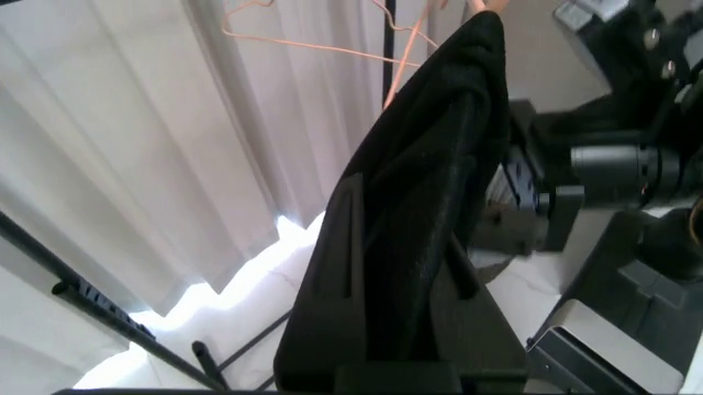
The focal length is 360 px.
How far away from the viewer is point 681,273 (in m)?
0.48

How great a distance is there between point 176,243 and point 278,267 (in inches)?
15.46

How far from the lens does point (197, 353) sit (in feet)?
3.75

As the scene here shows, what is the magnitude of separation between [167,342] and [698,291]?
133.2cm

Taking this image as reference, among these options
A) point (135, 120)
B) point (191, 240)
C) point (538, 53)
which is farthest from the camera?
point (538, 53)

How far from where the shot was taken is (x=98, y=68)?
0.74 metres

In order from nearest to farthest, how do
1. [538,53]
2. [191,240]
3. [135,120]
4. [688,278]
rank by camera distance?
1. [688,278]
2. [135,120]
3. [191,240]
4. [538,53]

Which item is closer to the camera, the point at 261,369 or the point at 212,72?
the point at 212,72

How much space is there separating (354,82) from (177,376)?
1.10 m

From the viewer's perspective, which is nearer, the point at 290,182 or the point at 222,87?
the point at 222,87

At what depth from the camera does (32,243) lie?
0.50 m

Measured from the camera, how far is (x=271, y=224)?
4.333 ft

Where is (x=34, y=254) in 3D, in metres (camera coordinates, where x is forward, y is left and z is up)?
(0.504, 0.445, -0.075)

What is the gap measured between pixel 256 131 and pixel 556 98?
1.24m

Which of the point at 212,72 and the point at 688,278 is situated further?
the point at 212,72

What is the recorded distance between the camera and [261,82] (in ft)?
3.23

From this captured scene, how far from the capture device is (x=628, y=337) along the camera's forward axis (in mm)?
451

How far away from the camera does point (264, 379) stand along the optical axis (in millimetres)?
1114

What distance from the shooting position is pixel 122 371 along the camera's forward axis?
3.679ft

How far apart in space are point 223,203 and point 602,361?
100.5 centimetres

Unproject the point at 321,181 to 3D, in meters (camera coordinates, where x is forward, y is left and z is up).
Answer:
(1.345, 0.097, 0.073)

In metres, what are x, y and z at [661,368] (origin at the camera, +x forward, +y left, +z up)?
(0.432, -0.385, -0.204)

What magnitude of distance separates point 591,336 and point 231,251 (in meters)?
1.08
